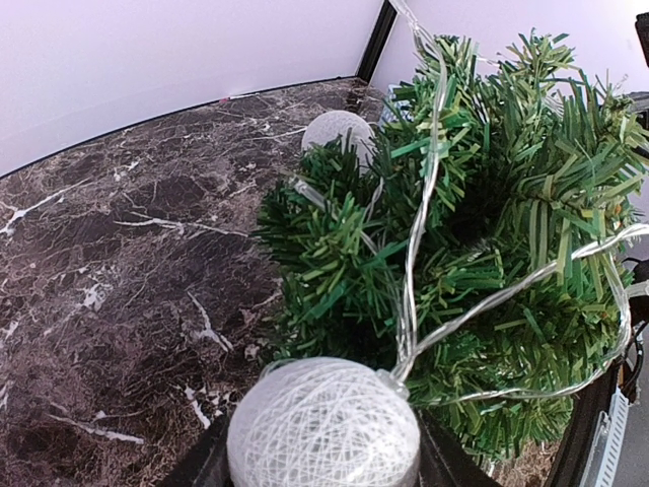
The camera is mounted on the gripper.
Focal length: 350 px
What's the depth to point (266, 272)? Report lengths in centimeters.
35.2 cm.
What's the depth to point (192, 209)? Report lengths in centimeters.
37.8 cm.
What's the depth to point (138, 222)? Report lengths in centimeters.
34.7 cm.
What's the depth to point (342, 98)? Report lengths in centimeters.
66.4 cm.
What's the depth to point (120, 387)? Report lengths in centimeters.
23.8 cm.
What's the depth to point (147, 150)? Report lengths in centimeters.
42.2 cm.
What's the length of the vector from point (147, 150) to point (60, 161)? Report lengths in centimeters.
12.6 cm.
